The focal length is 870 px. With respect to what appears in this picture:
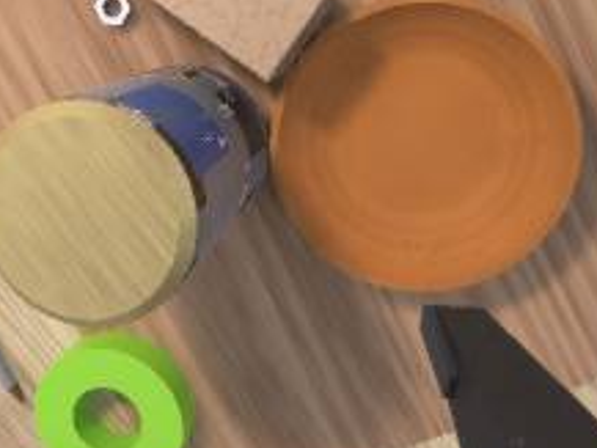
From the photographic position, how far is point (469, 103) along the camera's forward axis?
0.33 metres

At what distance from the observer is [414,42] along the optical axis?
321 millimetres

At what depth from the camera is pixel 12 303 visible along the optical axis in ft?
1.25

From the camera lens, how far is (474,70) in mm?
323

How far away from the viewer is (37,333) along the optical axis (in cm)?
38.2

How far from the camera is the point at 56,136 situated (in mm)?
227

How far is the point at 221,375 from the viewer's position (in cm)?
37.4
